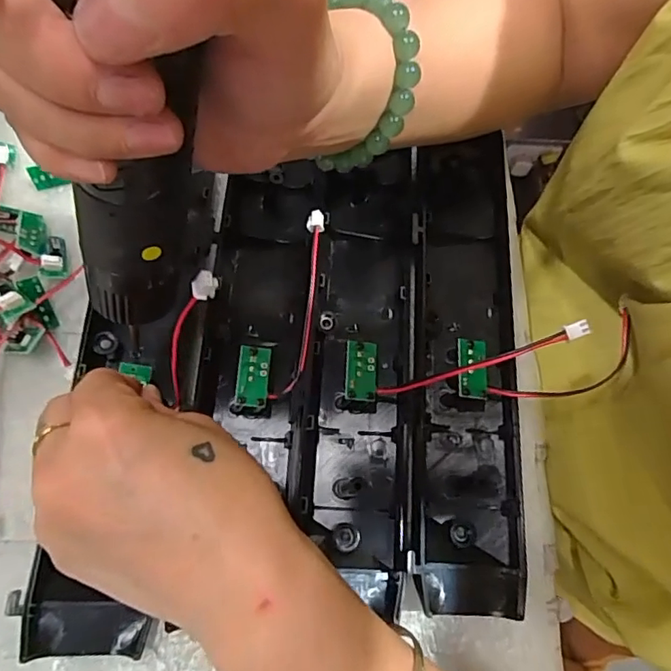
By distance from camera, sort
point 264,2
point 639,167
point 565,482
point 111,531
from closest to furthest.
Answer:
point 264,2, point 111,531, point 639,167, point 565,482

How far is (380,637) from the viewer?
0.594ft

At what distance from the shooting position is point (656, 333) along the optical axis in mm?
203

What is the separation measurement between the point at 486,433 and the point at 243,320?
14.0 cm

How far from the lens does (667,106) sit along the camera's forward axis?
0.182m

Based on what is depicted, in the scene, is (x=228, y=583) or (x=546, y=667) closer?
(x=228, y=583)

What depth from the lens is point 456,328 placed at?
0.949 ft

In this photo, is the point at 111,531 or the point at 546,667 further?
the point at 546,667

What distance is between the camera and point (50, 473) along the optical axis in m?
0.166

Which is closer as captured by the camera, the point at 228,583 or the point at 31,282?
the point at 228,583

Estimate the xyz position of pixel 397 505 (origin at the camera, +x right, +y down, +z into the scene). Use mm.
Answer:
(30, 81, 254)

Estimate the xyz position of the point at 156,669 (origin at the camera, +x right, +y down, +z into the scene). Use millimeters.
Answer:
(-78, 146, 232)

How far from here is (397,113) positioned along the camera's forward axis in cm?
20.5

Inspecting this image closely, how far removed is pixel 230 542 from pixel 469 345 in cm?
15.2

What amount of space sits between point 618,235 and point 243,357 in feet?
0.575

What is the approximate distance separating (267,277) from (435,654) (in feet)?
0.666

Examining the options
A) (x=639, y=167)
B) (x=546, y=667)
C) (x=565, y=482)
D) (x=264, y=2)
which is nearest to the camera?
(x=264, y=2)

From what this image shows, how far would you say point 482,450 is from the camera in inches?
10.57

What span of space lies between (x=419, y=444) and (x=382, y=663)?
115mm

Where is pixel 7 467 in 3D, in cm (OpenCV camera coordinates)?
(-16.2, 6.5, 26.1)

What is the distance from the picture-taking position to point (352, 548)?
0.809 ft

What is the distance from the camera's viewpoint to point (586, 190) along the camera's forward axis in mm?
235
